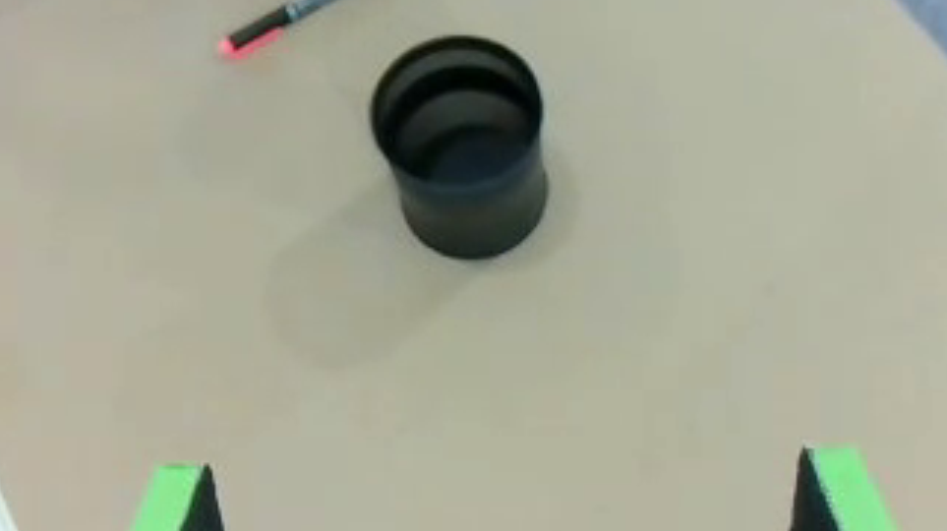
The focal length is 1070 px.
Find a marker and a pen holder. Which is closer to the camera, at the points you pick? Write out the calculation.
Marker: pixel (258, 33), depth: about 64.0 cm
Pen holder: pixel (461, 101), depth: about 55.6 cm
Comparison: 55.6 < 64.0
Closer: pen holder
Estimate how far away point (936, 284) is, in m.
0.553
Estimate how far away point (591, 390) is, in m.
0.545
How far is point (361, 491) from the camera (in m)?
0.533
